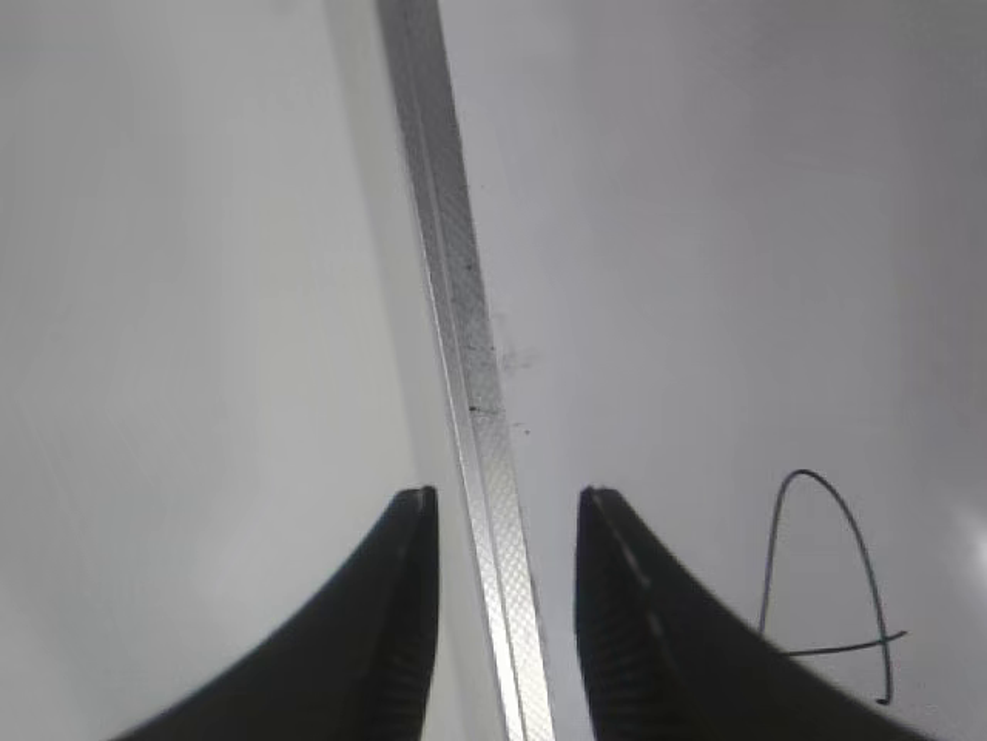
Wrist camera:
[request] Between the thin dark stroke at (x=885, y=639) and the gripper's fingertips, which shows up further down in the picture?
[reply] the thin dark stroke at (x=885, y=639)
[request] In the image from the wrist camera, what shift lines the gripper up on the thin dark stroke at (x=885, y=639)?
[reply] right by 6.2 inches, then down by 6.0 inches
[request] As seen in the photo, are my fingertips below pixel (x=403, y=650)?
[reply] no
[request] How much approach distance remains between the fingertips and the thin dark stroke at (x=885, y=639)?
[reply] around 5.8 inches
